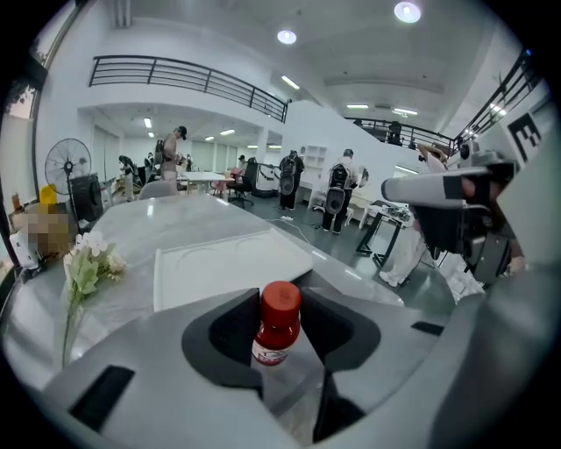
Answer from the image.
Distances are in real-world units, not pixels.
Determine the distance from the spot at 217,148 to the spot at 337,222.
6.13 metres

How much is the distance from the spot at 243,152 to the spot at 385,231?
6.73 metres

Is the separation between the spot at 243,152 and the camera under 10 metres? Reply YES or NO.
YES

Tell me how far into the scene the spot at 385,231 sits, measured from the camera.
3.34 metres

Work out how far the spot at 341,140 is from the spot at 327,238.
3.09 metres

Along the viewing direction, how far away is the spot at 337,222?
2.71 metres

